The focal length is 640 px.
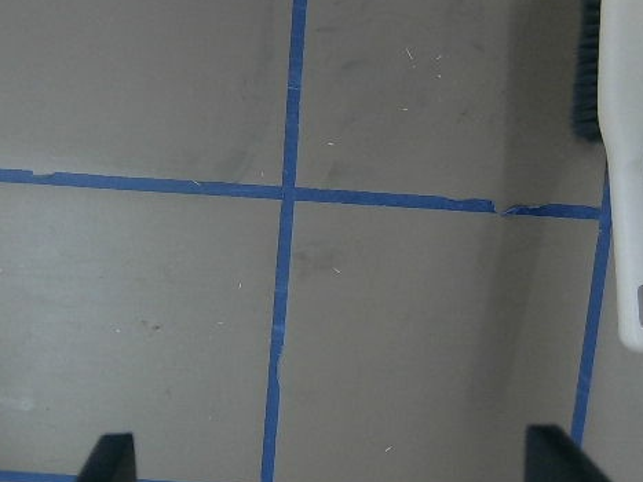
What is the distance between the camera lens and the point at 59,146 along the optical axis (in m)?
0.45

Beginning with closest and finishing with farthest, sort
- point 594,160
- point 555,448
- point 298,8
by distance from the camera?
point 555,448
point 298,8
point 594,160

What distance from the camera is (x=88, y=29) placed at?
0.44 meters

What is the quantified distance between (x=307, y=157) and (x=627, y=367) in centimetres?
29.2

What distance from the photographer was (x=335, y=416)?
1.645ft

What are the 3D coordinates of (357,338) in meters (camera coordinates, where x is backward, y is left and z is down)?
(-0.492, -0.027, 0.073)

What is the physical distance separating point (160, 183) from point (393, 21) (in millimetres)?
204

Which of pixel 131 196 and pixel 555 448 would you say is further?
pixel 131 196

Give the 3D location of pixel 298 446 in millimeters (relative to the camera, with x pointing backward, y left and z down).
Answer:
(-504, 19, 160)

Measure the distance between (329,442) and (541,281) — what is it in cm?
20.3

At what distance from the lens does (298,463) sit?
50.6cm

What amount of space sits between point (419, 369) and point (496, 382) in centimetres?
6.0

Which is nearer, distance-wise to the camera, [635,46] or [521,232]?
[635,46]

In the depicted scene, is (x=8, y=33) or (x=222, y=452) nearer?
(x=8, y=33)

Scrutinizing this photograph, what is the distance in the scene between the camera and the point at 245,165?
1.523ft

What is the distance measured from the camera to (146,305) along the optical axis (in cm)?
47.7

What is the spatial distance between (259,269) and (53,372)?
17.8 centimetres

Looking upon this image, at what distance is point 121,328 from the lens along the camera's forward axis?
479 mm

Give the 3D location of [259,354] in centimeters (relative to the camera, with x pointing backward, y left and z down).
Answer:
(-48.9, 4.7, 8.6)

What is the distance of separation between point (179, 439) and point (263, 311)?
0.400ft

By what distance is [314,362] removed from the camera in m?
0.49

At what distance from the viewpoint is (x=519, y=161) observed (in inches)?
18.74

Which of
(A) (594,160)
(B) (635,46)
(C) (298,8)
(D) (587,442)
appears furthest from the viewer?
(D) (587,442)
